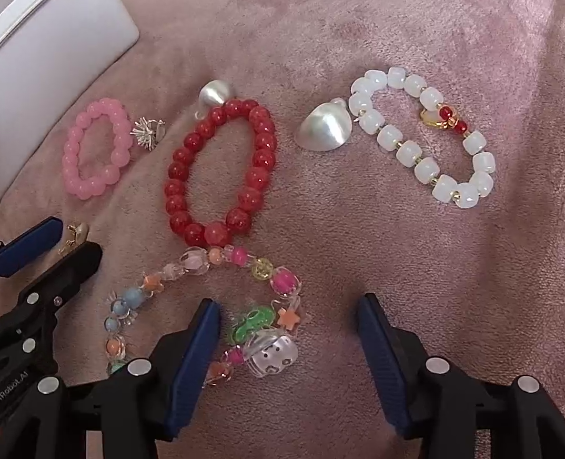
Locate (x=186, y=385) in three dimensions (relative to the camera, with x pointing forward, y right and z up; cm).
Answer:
(7.5, -2.5, -4.1)

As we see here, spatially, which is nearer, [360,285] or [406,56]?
[360,285]

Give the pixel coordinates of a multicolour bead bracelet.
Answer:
(284, 281)

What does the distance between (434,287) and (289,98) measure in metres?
0.11

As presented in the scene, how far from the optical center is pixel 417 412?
0.06 m

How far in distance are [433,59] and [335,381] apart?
15.7 cm

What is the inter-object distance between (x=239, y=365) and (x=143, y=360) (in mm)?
37

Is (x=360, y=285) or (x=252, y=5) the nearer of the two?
(x=360, y=285)

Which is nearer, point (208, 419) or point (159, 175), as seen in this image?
point (208, 419)

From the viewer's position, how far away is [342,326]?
10.6 cm

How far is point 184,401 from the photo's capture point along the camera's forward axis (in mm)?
70

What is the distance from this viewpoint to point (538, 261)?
0.306 feet

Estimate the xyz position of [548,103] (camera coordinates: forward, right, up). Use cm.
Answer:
(11.7, 14.0, 6.5)

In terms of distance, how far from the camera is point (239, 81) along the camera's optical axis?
168mm

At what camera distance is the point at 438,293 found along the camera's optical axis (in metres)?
0.11

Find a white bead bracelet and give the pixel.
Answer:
[426, 143]

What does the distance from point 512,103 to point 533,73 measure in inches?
1.51

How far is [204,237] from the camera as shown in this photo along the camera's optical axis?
123 mm

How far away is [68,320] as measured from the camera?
0.13 m
